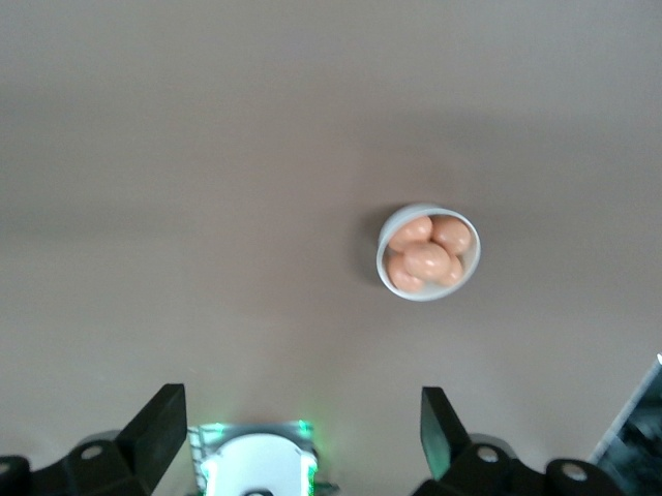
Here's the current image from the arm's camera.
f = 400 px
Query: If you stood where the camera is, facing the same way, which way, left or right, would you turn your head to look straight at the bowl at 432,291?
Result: Right.
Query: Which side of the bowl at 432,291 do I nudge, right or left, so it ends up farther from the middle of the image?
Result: Left.
